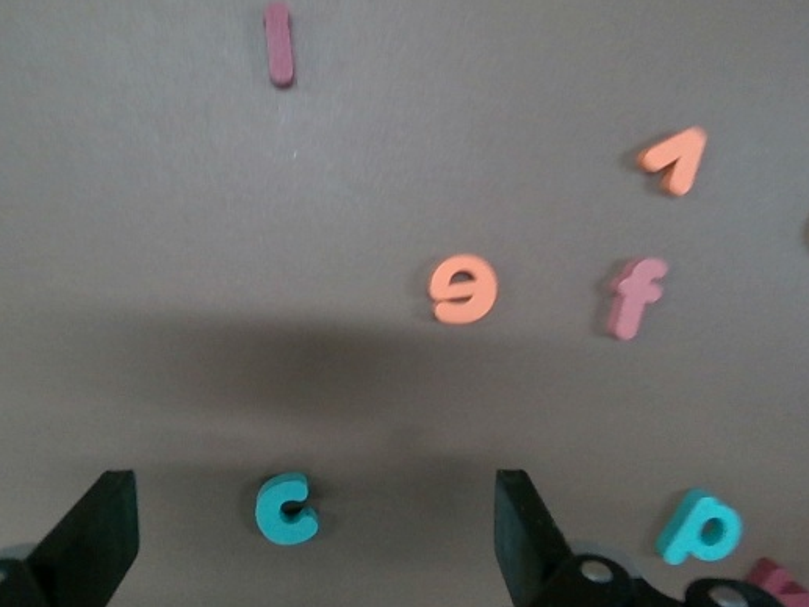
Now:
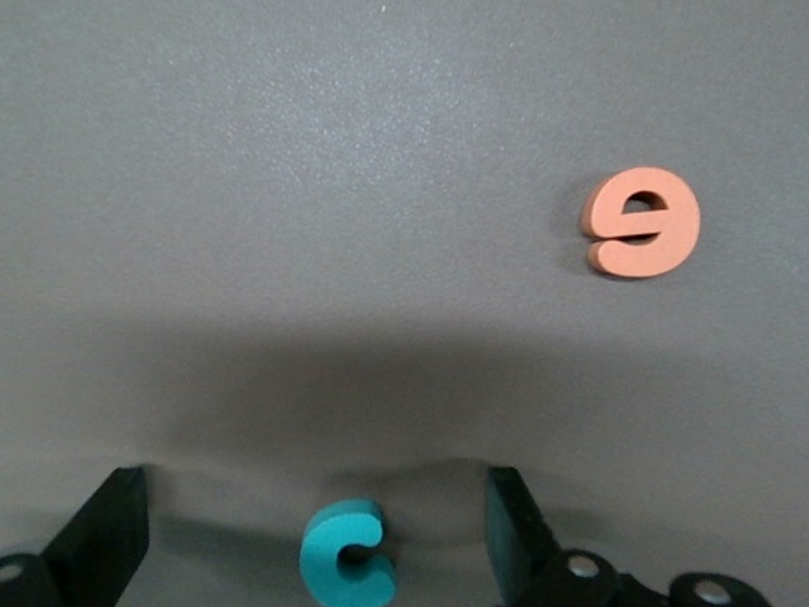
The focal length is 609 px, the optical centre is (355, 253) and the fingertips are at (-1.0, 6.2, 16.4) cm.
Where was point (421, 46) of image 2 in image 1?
[320, 176]
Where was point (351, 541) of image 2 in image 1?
[288, 499]
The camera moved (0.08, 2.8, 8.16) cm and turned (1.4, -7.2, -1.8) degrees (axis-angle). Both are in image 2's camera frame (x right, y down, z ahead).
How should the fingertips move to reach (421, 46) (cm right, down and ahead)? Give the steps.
Same point in image 1: (320, 176)
Lens distortion: small
With the camera's turn undone = (320, 176) rotated by (-1.4, 7.2, 1.8) degrees = (399, 191)
Parallax in y = 191 - 46 = 145 px
Pixels from centre = 191 - 253 = -62 px
Depth = (focal length * move down - pixels from centre * move ahead) / parallax = (609 * 2.8 - (-62) * 8.16) / 145 = (1705.2 - (-505.92)) / 145 = 2211.12 / 145 = 15.2 cm
Right of the camera = (x - centre x) * depth / focal length = (421 - 355) * 15.2 / 609 = 1.6 cm
Down from the camera = (y - centre y) * depth / focal length = (46 - 253) * 15.2 / 609 = -5.2 cm
Offset = (right, down, depth) - fingertips = (1.6, -5.2, 15.2) - (-1.0, 6.2, 16.4) = (2.6, -11.4, -1.2) cm
Is that point where the fingertips would close? no
